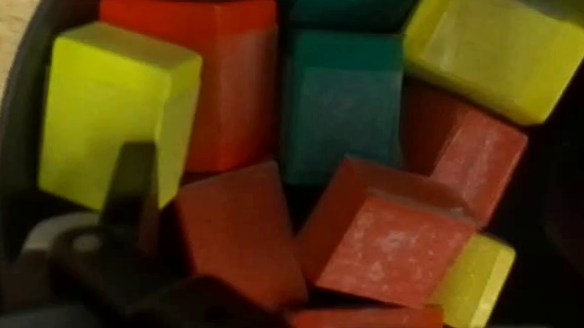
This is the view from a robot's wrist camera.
Prompt: A scan reads the image's pixels row by row starting from the bottom. Which does it reach first, the red block at (x=389, y=228) or the yellow block at (x=123, y=87)?
A: the yellow block B: the red block
Response: B: the red block

Prompt: Tapping the red block at (x=389, y=228) on its left edge sends it which way, toward the centre or away from the centre of the image?
A: toward the centre B: away from the centre
Response: B: away from the centre

Prompt: After trading the spots of the yellow block at (x=123, y=87) and the red block at (x=389, y=228), which way would the red block at (x=389, y=228) have moved in the picture, left or right?
A: right B: left
Response: B: left

